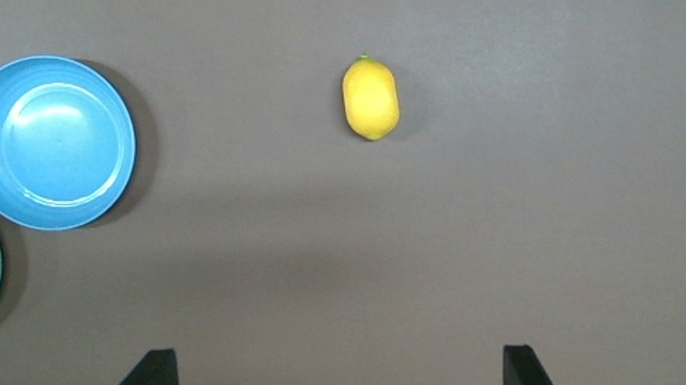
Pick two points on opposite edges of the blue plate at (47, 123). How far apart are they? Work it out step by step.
Real span ≈ 19.8 cm
Opposite edges: (48, 56), (48, 228)
Span in the image = 228 − 56 = 172 px
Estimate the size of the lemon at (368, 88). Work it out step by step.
Real span ≈ 9.0 cm
Opposite edges: (363, 56), (377, 139)
Span in the image = √((377 − 363)² + (139 − 56)²) = 84 px
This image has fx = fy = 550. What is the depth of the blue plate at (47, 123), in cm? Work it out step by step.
Depth = focal length × real span / span in the image = 550 × 19.8 / 172 = 63.3 cm
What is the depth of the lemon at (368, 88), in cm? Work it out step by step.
Depth = focal length × real span / span in the image = 550 × 9.0 / 84 = 58.9 cm
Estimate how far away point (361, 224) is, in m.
0.65
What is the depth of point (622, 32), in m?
0.62
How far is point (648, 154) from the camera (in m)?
0.63
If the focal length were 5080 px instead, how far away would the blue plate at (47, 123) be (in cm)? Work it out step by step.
Depth = focal length × real span / span in the image = 5080 × 19.8 / 172 = 584.8 cm
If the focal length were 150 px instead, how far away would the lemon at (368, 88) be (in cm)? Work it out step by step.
Depth = focal length × real span / span in the image = 150 × 9.0 / 84 = 16.1 cm
